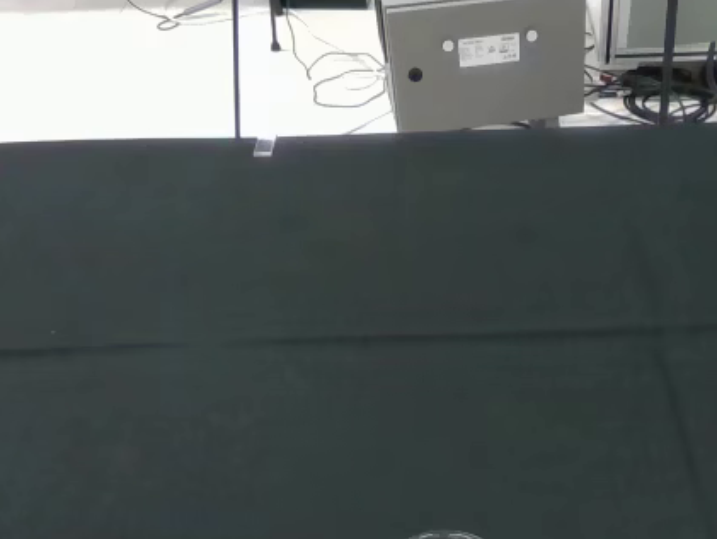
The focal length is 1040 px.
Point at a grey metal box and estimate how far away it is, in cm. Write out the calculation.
Pixel: (479, 43)
Opposite edges: (385, 51), (582, 40)
Size in the image = sqrt((582 - 385)^2 + (51 - 40)^2) = 197 px
Real size ≈ 38.6 cm
Distance = focal length * real size / size in the image = 1040 * 38.6 / 197 = 203.8 cm
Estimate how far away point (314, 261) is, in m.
0.88
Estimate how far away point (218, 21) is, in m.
2.83
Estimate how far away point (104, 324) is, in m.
0.81
